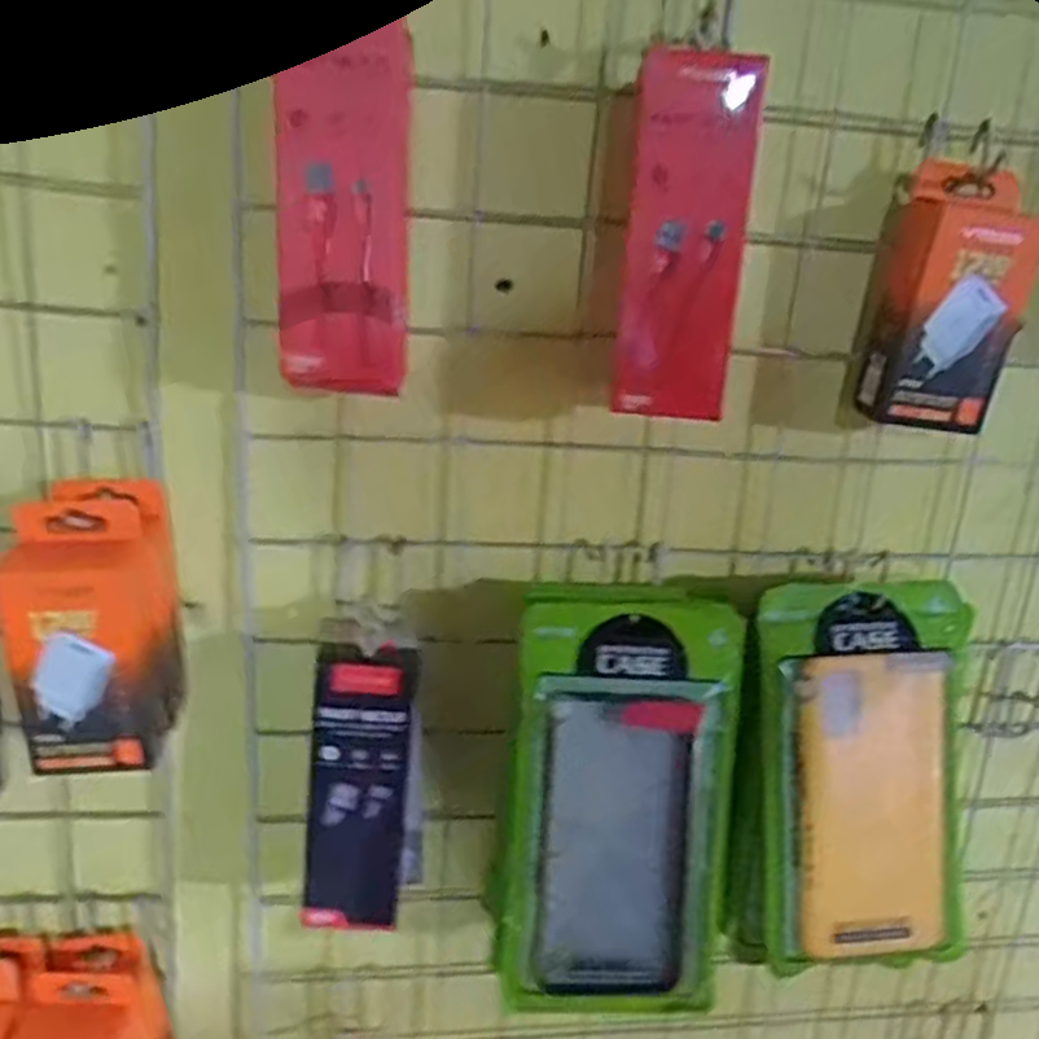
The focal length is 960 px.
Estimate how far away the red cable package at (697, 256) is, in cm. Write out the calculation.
Opposite edges: (707, 50), (659, 416)
True size ≈ 16.4 cm
Size in pixels = √((707 − 659)² + (416 − 50)²) = 369 px
Depth = focal length × true size / size in pixels = 960 × 16.4 / 369 = 42.7 cm
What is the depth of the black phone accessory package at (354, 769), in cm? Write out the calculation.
Opposite edges: (359, 647), (339, 928)
True size ≈ 15.0 cm
Size in pixels = √((359 − 339)² + (928 − 647)²) = 282 px
Depth = focal length × true size / size in pixels = 960 × 15.0 / 282 = 51.1 cm
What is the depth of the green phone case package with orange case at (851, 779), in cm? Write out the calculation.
Opposite edges: (863, 584), (873, 961)
True size ≈ 20.9 cm
Size in pixels = √((873 − 863)² + (961 − 584)²) = 377 px
Depth = focal length × true size / size in pixels = 960 × 20.9 / 377 = 53.2 cm
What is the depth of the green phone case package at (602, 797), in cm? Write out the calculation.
Opposite edges: (635, 585), (594, 1012)
True size ≈ 22.6 cm
Size in pixels = √((635 − 594)² + (1012 − 585)²) = 429 px
Depth = focal length × true size / size in pixels = 960 × 22.6 / 429 = 50.6 cm
